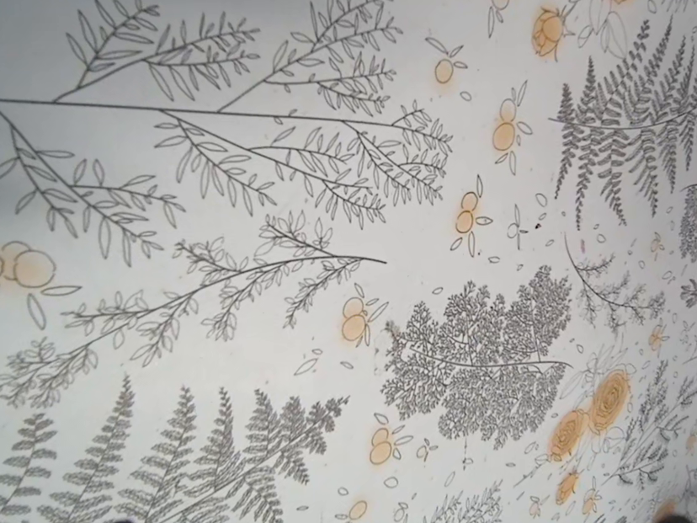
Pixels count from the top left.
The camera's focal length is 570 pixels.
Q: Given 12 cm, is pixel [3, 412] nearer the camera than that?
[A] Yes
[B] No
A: [B] No
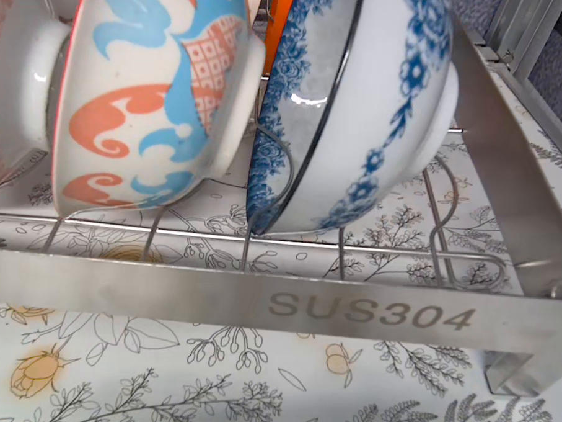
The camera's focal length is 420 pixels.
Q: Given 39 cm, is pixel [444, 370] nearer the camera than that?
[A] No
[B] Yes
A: [B] Yes
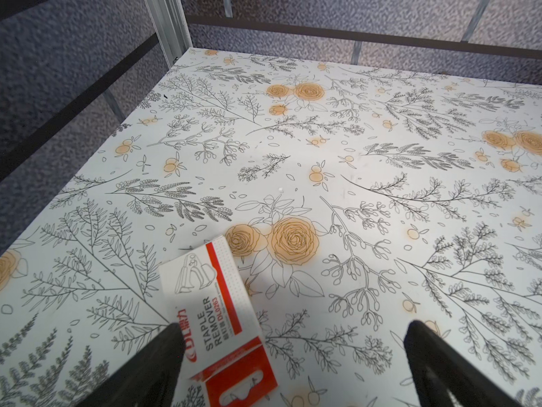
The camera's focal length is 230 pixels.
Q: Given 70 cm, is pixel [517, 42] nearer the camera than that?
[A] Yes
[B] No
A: [A] Yes
